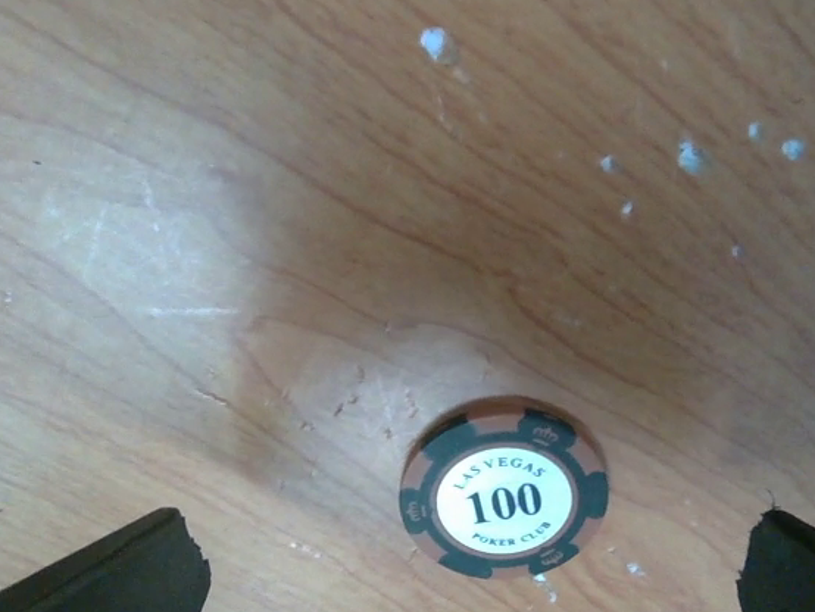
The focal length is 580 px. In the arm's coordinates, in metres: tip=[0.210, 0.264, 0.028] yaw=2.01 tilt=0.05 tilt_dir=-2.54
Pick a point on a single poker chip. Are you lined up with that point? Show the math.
Single poker chip: pixel (502, 484)
Where the gripper would land: (470, 488)
Offset right in the image ~ 0.007 m
Offset up in the image ~ 0.000 m
Image right, in the arm's axes = (cos(yaw), sin(yaw)) = (cos(2.01), sin(2.01)) = (-0.425, 0.905)
Image up, in the arm's axes = (-sin(yaw), cos(yaw)) = (-0.905, -0.425)
Move = offset right * image right + offset up * image up = 0.007 * (-0.425, 0.905) + 0.000 * (-0.905, -0.425) = (-0.003, 0.006) m
Target = tip + move = (0.210, 0.264) + (-0.003, 0.006) = (0.207, 0.270) m
Distance to move = sqrt((-0.003)**2 + 0.006**2) = 0.007 m
Lined up (within 0.02 m)? 0.007 < 0.02, so yes
